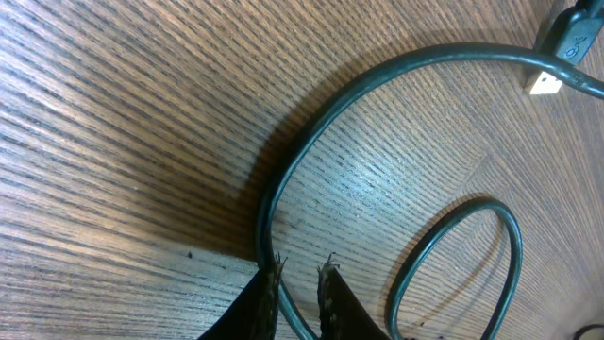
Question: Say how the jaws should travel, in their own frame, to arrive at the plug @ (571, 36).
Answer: right 10.3 cm, up 6.7 cm, forward 5.6 cm

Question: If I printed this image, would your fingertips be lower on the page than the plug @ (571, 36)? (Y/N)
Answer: Y

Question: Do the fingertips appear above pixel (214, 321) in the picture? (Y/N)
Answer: Y

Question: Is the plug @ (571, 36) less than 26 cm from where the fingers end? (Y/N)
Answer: Y

